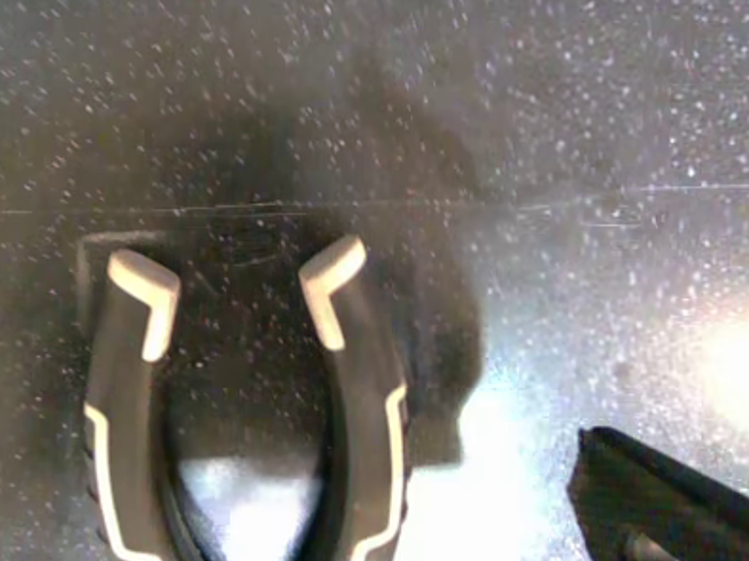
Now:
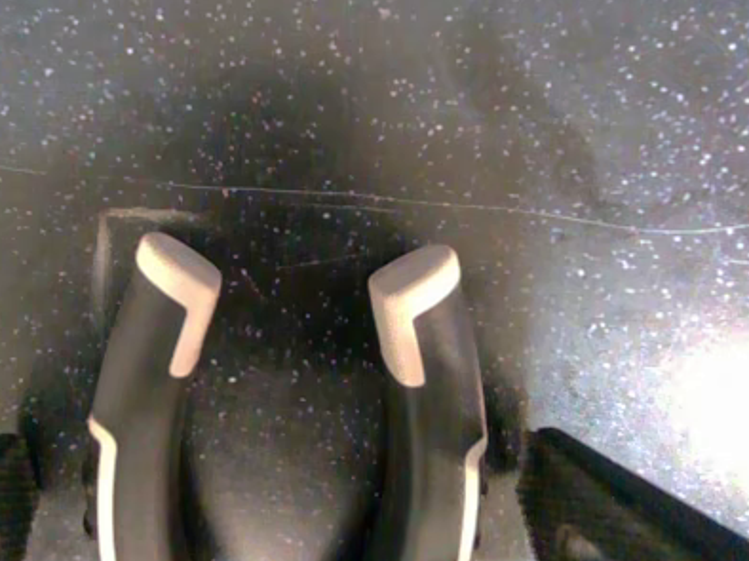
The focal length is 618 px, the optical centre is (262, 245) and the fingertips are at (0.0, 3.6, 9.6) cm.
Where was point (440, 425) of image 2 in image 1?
[362, 380]
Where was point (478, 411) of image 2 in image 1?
[394, 367]
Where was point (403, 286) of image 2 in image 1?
[319, 270]
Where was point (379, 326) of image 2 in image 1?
[309, 306]
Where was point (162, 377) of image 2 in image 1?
[138, 365]
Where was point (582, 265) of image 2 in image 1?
[474, 241]
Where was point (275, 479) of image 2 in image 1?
[244, 445]
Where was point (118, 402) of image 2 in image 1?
[105, 387]
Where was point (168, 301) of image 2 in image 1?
[136, 303]
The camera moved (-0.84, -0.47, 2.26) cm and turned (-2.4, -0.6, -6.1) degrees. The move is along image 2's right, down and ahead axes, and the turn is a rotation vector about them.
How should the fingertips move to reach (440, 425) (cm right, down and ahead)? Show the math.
Match in image 1: (362, 380)
Lens distortion: small
Corrected for the turn = (362, 380) rotated by (2.4, 0.6, 6.1) degrees = (354, 363)
Parallax in x = 354 - 440 = -86 px
Pixels from centre = 354 - 262 = 92 px
Depth = (focal length * move right - pixels from centre * move ahead) / parallax = (618 * (-0.84) - 92 * 2.26) / (-86) = (-519.12 - 207.92) / (-86) = -727.04 / (-86) = 8.5 cm
Right of the camera = (x - centre x) * depth / focal length = (440 - 262) * 8.5 / 618 = 2.4 cm
Down from the camera = (y - centre y) * depth / focal length = (425 - 245) * 8.5 / 618 = 2.5 cm
From the fingertips = (right, down, depth) - fingertips = (2.4, 2.5, 8.5) - (0.0, 3.6, 9.6) = (2.4, -1.1, -1.1) cm
If I closed now, would that point be between the fingertips? maybe
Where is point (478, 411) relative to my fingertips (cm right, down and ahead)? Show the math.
Match in image 1: (394, 367)
Lens distortion: small
Corrected for the turn = (394, 367) rotated by (2.4, 0.6, 6.1) degrees = (387, 354)
Parallax in x = 387 - 478 = -91 px
Pixels from centre = 387 - 262 = 125 px
Depth = (focal length * move right - pixels from centre * move ahead) / parallax = (618 * (-0.84) - 125 * 2.26) / (-91) = (-519.12 - 282.5) / (-91) = -801.62 / (-91) = 8.8 cm
Right of the camera = (x - centre x) * depth / focal length = (478 - 262) * 8.8 / 618 = 3.1 cm
Down from the camera = (y - centre y) * depth / focal length = (411 - 245) * 8.8 / 618 = 2.4 cm
From the fingertips = (right, down, depth) - fingertips = (3.1, 2.4, 8.8) - (0.0, 3.6, 9.6) = (3.1, -1.2, -0.8) cm
If I closed now, would that point be between the fingertips? maybe
